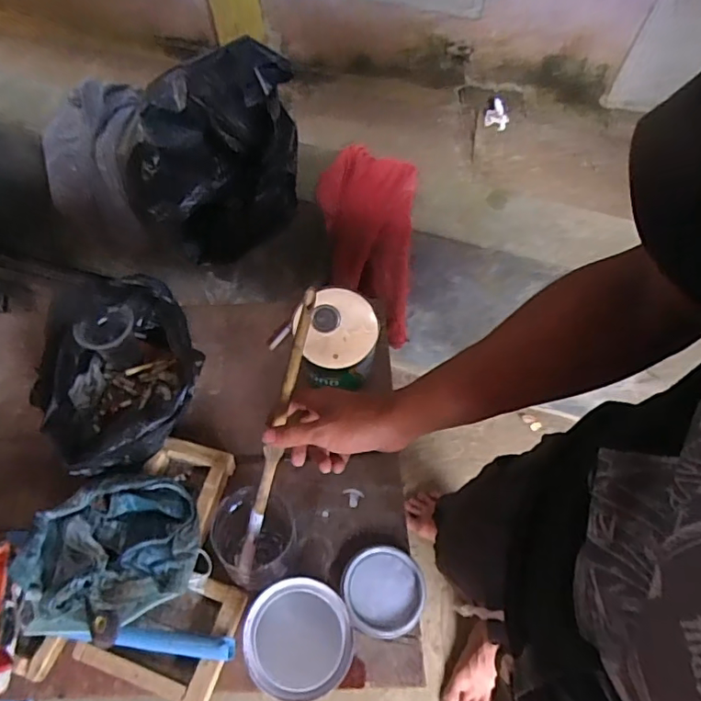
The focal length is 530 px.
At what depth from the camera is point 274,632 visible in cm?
56.1

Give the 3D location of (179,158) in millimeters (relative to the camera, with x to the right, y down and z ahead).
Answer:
(-227, -254, 703)

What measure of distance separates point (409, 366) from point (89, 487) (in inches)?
31.74

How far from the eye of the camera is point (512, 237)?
0.81m

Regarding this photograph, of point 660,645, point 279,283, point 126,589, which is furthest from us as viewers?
point 279,283

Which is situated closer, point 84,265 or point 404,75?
point 84,265

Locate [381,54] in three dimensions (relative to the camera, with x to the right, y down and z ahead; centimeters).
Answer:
(12.2, -117.1, 213.8)

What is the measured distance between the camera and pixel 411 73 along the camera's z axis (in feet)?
7.00

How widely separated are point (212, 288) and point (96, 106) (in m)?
0.44

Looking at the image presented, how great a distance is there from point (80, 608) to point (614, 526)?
0.54 meters

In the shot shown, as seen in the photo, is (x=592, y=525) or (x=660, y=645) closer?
(x=660, y=645)

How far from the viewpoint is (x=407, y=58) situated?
2073mm

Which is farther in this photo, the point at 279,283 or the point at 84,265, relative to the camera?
the point at 84,265

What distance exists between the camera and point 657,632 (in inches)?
10.17

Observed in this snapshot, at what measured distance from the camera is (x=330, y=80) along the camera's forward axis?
2250mm

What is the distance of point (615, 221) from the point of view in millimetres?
802

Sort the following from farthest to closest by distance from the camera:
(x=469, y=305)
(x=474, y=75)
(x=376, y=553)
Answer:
(x=474, y=75) > (x=469, y=305) > (x=376, y=553)

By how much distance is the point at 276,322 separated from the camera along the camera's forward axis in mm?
741

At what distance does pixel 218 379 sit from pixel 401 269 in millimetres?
347

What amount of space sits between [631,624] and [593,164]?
7.164 ft

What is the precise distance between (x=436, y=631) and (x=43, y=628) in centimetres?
78.3

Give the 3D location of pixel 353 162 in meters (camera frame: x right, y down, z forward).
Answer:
(0.004, -0.292, 0.833)

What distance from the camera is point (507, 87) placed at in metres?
2.15
